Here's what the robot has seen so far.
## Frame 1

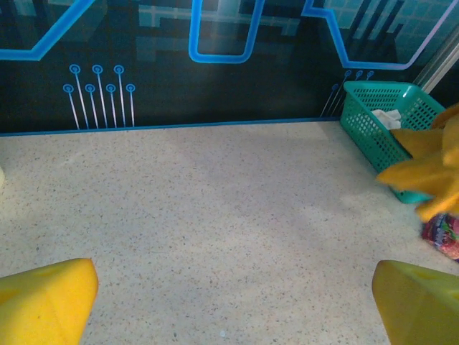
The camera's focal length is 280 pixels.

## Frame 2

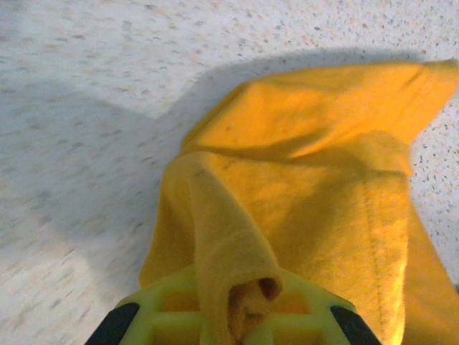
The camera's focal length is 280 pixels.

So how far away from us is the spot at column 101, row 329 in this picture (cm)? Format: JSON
{"answer_cm": 5.4}
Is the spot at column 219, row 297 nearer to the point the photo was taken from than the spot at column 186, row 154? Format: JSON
{"answer": true}
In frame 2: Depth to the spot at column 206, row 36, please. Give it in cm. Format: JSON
{"answer_cm": 16.8}
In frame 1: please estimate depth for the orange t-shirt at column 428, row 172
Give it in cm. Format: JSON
{"answer_cm": 41.7}
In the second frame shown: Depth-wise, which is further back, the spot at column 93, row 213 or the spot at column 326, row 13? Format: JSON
{"answer": "spot at column 326, row 13"}
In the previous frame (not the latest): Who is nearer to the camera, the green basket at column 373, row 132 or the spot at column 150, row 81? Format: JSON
{"answer": "spot at column 150, row 81"}
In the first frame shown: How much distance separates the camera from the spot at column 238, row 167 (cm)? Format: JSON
{"answer_cm": 58.3}
